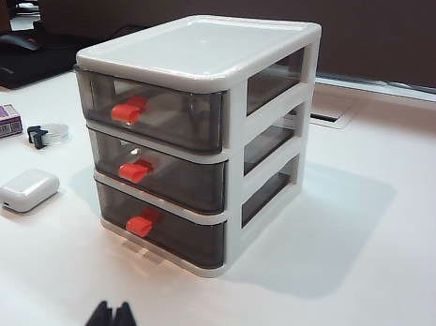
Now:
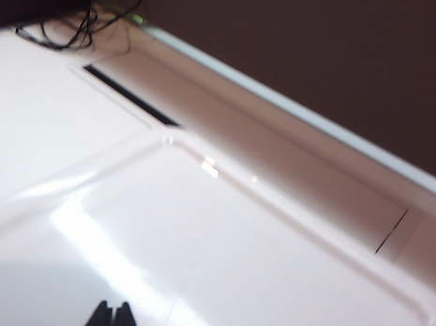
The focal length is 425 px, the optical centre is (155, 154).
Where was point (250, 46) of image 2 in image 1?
hidden
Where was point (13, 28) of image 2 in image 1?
[73, 70]
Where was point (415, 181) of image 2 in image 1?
[362, 87]
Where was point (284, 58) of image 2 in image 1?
hidden
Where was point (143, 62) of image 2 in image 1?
hidden
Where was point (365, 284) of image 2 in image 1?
[334, 128]
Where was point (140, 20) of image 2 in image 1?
hidden
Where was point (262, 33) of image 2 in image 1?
hidden
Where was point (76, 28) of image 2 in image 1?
hidden
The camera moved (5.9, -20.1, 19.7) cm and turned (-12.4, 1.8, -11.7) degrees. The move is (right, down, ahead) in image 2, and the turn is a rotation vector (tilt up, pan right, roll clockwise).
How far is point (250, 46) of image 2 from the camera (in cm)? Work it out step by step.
In image 1: hidden, so can't triangulate
Depth ~ 48.9 cm
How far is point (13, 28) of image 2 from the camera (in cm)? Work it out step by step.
In image 1: (73, 70)
Lens distortion: small
With the camera's turn undone = (73, 70) rotated by (12.4, -1.8, 11.7) degrees = (83, -50)
Disparity in y = -50 - 28 = -78 px
Pixels from centre = -50 - 154 = -204 px
Depth = (focal length * move down - pixels from centre * move ahead) / disparity = (425 * (-20.1) - (-204) * 19.7) / (-78) = (-8542.5 - (-4018.8)) / (-78) = -4523.7 / (-78) = 58.0 cm
